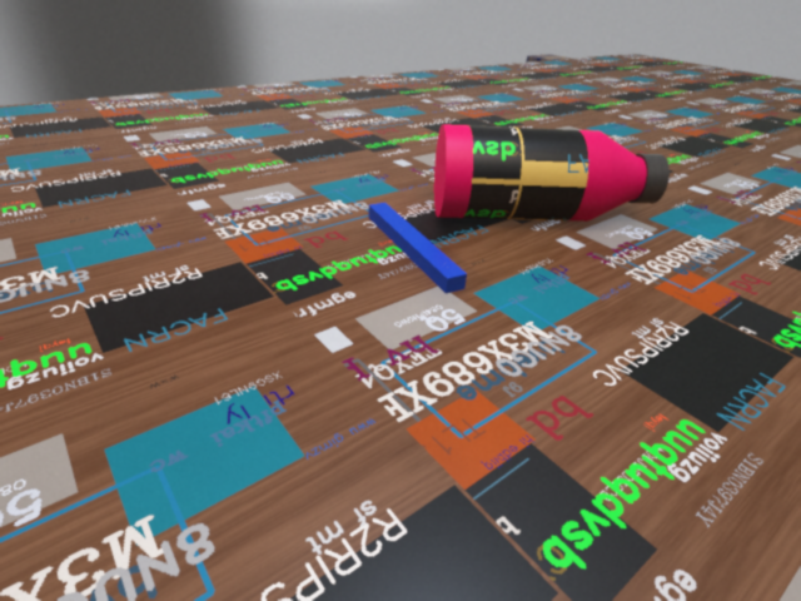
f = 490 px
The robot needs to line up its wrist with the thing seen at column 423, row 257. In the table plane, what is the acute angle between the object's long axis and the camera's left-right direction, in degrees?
63
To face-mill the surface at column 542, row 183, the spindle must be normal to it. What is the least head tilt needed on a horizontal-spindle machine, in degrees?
10
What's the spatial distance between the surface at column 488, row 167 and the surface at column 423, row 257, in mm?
69
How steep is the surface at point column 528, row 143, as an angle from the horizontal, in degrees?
30
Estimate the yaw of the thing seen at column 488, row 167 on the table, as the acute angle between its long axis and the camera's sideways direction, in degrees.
2
